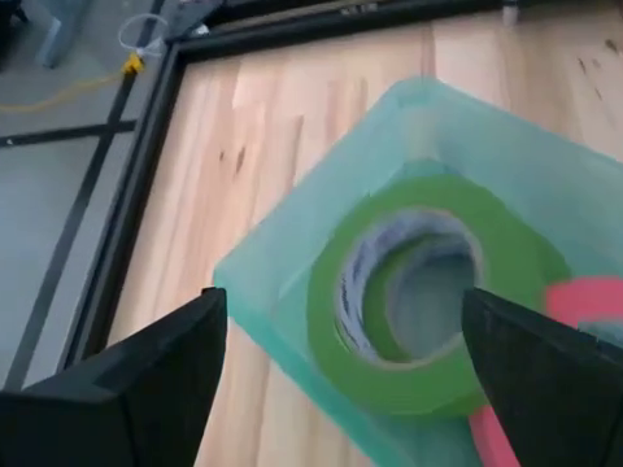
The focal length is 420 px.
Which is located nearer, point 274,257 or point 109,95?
point 274,257

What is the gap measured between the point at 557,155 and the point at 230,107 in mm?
277

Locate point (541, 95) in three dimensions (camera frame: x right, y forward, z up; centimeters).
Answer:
(17.0, 31.0, 10.2)

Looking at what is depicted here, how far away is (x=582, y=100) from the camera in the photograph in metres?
0.299

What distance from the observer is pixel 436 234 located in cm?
23.7

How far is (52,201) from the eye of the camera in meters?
1.621

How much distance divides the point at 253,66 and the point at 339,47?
8.5 centimetres

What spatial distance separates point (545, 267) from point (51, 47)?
2.548 meters

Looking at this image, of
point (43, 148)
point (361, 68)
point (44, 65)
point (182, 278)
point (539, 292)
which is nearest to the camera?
point (539, 292)

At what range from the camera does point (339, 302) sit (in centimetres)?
21.4

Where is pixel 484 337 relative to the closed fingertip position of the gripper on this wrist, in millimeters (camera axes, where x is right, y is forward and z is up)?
(29, -15, -3)

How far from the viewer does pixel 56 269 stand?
146.3 centimetres

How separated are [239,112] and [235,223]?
118mm

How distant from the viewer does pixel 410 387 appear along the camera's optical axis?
0.572ft

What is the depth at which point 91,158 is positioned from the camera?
167.5cm

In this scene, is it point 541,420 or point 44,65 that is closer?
point 541,420

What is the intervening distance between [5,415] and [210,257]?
28.6cm

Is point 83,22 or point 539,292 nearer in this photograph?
point 539,292

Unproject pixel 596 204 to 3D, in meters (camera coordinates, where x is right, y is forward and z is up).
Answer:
(0.150, 0.220, 0.015)

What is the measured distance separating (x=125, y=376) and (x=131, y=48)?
2.242 metres

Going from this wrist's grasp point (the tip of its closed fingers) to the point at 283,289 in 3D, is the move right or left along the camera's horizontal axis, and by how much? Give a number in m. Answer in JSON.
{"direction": "left", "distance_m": 0.026}

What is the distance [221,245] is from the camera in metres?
0.323

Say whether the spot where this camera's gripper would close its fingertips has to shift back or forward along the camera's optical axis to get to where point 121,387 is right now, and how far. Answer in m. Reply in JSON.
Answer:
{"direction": "back", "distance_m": 0.050}

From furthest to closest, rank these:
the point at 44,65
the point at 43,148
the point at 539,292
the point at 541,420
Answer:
the point at 44,65, the point at 43,148, the point at 539,292, the point at 541,420

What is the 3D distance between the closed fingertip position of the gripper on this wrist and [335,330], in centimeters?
10.1

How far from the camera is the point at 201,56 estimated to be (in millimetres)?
429

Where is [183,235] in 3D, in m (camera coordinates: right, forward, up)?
(-0.103, 0.337, -0.002)
